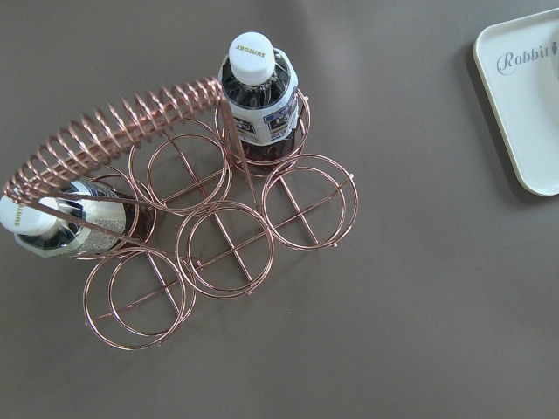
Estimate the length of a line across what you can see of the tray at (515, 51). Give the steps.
Physical size: about 19.7 cm
Opposite edges: (516, 19), (516, 172)
Size in the image = 172 - 19 = 153 px
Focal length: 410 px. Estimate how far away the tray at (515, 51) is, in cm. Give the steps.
Depth = focal length * physical size / size in the image = 410 * 19.7 / 153 = 52.8 cm
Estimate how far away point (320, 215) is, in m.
0.479
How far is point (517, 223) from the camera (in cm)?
48.9
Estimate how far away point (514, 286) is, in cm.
48.0
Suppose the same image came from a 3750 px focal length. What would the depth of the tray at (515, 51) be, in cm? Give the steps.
Depth = focal length * physical size / size in the image = 3750 * 19.7 / 153 = 482.8 cm
